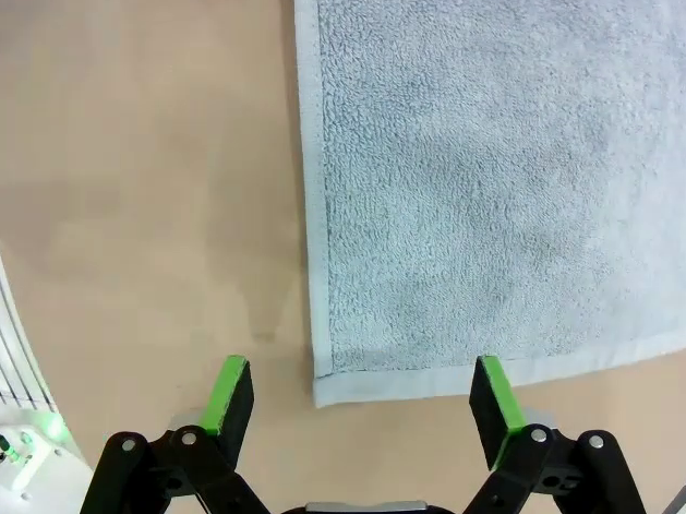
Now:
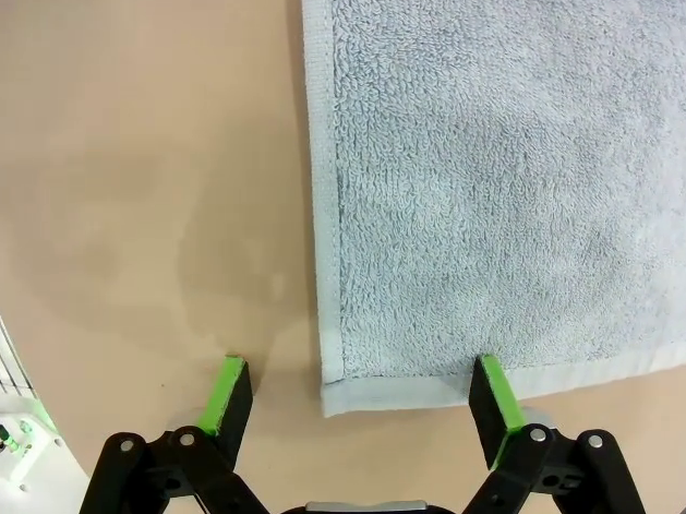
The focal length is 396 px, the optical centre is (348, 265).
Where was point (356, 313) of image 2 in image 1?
[342, 316]
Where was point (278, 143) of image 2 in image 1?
[278, 177]
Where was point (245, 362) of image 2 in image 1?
[247, 362]
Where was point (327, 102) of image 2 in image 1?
[318, 144]
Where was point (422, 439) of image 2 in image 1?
[403, 428]
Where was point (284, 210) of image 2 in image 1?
[282, 231]
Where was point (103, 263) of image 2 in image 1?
[126, 276]
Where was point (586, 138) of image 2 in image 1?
[534, 164]
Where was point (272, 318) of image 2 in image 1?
[272, 321]
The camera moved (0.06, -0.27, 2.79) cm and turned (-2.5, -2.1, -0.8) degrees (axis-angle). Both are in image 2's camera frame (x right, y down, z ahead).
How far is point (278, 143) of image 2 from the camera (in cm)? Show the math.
Same point in image 1: (278, 177)
Lens distortion: small
Corrected for the turn = (278, 177) rotated by (2.5, 2.1, 0.8) degrees = (294, 158)
Shift in x = 294 - 278 = 16 px
Pixels from centre = 294 - 348 = -54 px
Depth = (focal length * move right - pixels from centre * move ahead) / shift = (396 * 0.06 - (-54) * 2.79) / 16 = (23.76 - (-150.66)) / 16 = 174.42 / 16 = 10.9 cm
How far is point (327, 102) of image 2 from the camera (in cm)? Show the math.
Same point in image 1: (318, 144)
Lens distortion: too large to triangulate
Depth by eye: about 10.5 cm
